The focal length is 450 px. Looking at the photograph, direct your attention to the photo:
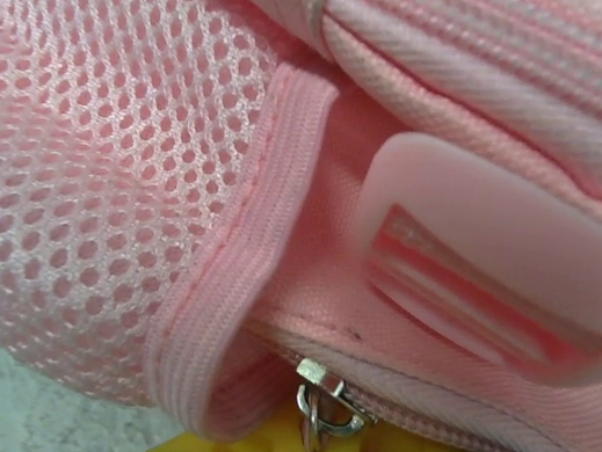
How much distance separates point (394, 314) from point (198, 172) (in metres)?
0.033

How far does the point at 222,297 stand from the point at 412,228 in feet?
0.083

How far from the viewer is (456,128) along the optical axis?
0.049 m

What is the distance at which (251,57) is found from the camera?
0.058m

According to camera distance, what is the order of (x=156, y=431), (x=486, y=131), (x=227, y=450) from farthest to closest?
1. (x=156, y=431)
2. (x=227, y=450)
3. (x=486, y=131)

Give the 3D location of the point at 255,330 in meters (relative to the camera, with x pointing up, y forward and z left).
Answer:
(-0.014, 0.061, 0.006)

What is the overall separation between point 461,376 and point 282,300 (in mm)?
26

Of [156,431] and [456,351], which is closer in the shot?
[456,351]

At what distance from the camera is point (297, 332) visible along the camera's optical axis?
6.0 cm

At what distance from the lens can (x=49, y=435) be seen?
0.102 metres

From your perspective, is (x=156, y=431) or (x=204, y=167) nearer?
(x=204, y=167)

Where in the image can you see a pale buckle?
(494, 270)

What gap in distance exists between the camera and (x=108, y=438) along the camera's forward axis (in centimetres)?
10.3

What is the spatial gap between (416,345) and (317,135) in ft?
0.103

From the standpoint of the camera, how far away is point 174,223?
60 mm

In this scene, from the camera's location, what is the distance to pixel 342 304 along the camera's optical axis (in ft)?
0.204

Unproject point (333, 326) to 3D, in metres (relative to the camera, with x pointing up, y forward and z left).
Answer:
(-0.014, 0.061, -0.004)

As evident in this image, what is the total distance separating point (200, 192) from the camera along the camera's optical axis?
6.1 cm
